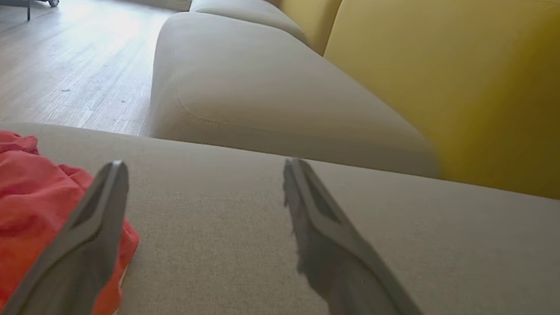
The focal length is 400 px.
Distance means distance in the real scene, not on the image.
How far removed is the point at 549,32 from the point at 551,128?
0.549 feet

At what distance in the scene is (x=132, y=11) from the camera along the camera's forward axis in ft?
9.993

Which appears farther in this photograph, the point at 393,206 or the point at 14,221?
the point at 393,206

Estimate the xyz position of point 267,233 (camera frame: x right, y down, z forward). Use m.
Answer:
(-0.012, 0.068, 0.358)

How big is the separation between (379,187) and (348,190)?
0.173 ft

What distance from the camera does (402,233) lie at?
422 mm

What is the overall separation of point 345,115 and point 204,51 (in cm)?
41.5

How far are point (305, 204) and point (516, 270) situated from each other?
407 millimetres

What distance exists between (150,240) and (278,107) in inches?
19.23

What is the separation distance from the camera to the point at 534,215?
567 millimetres

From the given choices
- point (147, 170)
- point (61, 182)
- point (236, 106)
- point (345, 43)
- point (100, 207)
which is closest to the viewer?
point (100, 207)

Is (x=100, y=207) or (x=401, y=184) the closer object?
(x=100, y=207)

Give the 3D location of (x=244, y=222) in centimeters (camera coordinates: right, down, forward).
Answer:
(-3.3, 5.9, 36.3)

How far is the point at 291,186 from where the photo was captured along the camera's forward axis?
10.1cm

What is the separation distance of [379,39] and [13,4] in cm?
237.5

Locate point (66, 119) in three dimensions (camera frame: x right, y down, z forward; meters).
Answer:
(-0.693, -0.124, 1.189)

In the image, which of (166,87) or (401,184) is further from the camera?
(166,87)

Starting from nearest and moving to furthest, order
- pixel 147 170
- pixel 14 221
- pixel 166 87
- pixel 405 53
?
pixel 14 221 < pixel 147 170 < pixel 166 87 < pixel 405 53

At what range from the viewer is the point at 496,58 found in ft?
2.692

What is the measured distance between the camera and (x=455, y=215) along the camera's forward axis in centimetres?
49.4

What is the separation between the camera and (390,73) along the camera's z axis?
1181 mm

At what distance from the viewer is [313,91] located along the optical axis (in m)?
0.915

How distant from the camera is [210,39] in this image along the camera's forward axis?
3.733 feet
